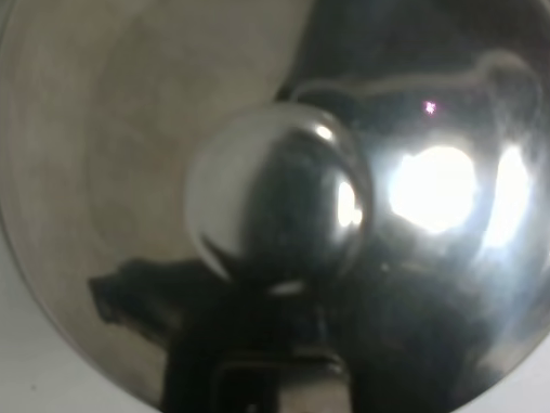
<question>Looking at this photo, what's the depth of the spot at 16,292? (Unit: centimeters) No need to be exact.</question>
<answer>Approximately 17 cm.</answer>
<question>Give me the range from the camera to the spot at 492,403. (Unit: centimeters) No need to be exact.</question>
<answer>It's about 20 cm away.</answer>
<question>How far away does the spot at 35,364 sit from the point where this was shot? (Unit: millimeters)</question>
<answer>Looks like 176 mm.</answer>
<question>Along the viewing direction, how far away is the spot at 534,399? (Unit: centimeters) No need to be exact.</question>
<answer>The depth is 20 cm.</answer>
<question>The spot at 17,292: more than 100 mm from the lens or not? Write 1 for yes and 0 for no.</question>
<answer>1</answer>
